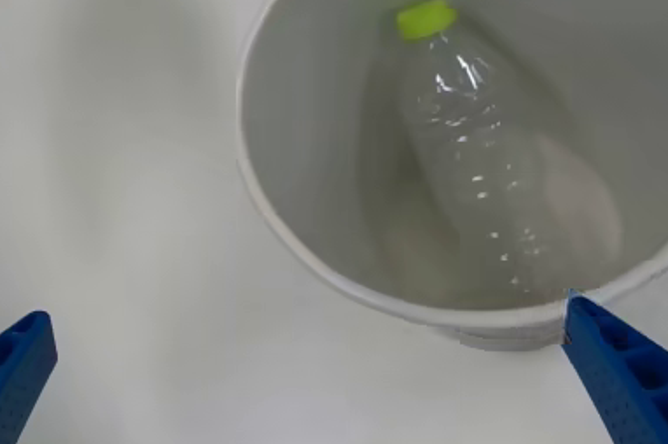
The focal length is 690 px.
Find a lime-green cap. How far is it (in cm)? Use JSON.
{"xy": [429, 18], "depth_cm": 36.7}
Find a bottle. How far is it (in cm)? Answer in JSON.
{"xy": [478, 133], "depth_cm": 37.1}
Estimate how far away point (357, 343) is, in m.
0.475
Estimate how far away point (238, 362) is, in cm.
49.3
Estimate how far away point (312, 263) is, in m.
0.262
